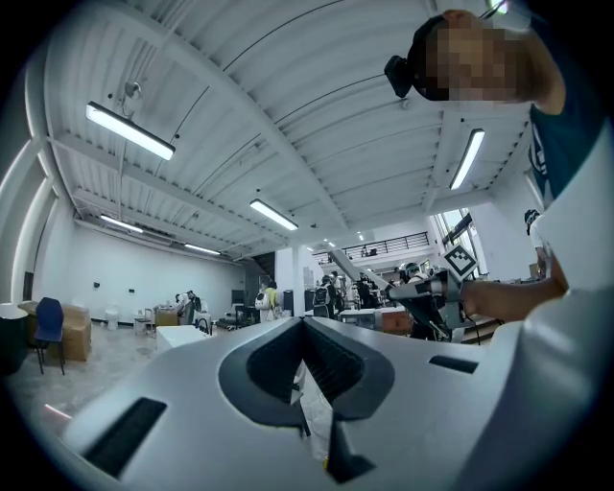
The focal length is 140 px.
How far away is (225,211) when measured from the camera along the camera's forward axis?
2.789 meters

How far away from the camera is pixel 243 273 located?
19.033 ft

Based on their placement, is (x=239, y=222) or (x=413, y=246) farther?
(x=413, y=246)

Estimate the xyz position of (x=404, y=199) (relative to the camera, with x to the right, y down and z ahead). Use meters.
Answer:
(2.175, -0.985, 2.746)

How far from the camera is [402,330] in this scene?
90.12 inches

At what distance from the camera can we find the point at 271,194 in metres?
2.470

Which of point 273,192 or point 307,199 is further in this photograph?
point 307,199

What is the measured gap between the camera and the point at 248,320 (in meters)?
4.271

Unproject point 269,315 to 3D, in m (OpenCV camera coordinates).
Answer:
(-0.887, 1.727, 3.277)

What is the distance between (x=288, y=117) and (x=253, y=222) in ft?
8.442

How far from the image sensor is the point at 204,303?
4.418m

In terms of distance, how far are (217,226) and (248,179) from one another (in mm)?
2131

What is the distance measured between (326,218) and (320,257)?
2879 mm

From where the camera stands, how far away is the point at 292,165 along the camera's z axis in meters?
1.662

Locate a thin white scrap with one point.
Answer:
[315, 409]

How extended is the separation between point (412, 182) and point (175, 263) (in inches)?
259.72

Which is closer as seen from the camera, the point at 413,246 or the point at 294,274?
the point at 294,274

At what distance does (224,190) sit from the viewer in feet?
7.277
